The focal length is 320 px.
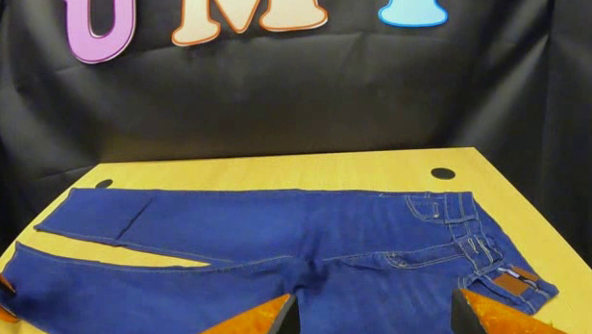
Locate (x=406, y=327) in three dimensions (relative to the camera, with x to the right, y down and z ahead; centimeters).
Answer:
(10.8, 20.1, 27.8)

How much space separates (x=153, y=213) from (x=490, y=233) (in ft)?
1.972

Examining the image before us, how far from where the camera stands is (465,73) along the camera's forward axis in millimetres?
710

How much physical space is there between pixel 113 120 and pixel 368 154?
2.364ft

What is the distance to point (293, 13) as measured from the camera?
0.651m

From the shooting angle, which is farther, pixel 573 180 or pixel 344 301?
pixel 573 180

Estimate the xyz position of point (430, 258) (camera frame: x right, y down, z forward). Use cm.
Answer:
(17.6, 14.3, 37.3)

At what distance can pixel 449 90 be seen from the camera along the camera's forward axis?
736 millimetres

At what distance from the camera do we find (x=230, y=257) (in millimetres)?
434

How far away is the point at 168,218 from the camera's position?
538mm

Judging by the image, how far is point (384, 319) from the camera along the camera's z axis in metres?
0.297

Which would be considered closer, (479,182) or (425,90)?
(479,182)

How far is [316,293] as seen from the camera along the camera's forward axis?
0.355 meters

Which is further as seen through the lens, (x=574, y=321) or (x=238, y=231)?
(x=238, y=231)

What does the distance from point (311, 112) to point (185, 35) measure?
1.305ft

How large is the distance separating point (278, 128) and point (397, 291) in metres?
0.564

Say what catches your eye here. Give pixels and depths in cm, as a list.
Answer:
- waist (488,244): 36.6 cm

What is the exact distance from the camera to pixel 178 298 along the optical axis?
0.354 metres
